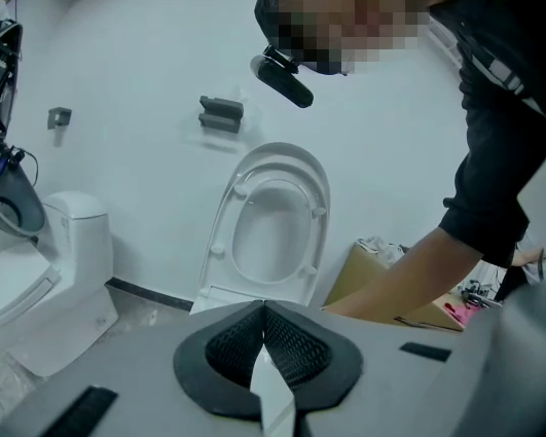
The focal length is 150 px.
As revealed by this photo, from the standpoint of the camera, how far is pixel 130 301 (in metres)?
0.784

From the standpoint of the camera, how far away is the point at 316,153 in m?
0.670

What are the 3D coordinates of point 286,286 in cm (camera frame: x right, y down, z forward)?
(4.7, 22.9, 49.5)

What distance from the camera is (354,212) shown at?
0.778 metres

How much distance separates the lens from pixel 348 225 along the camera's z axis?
0.793 metres

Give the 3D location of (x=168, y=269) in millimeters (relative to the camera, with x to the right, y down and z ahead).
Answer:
(-629, 310, 782)

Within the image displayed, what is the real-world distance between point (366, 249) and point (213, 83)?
3.652 ft

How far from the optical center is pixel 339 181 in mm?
721

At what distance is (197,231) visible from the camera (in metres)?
0.737

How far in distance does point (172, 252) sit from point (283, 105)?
0.933m

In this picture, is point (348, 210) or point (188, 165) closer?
point (188, 165)

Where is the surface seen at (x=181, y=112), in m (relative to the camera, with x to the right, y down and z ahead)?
(-0.401, -0.484, 0.551)

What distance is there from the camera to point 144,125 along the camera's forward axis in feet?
1.757

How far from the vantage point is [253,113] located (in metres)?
0.588

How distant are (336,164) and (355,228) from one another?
36.3 cm

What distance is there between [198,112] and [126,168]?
470mm

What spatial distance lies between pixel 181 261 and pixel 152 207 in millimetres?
344

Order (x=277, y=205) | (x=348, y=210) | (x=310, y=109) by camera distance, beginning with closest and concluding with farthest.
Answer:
(x=277, y=205), (x=310, y=109), (x=348, y=210)

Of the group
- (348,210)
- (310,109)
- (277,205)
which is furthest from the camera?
(348,210)

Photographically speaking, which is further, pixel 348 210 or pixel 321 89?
pixel 348 210

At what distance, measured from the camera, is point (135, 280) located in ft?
2.557

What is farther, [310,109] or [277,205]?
[310,109]

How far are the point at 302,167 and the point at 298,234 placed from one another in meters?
0.224
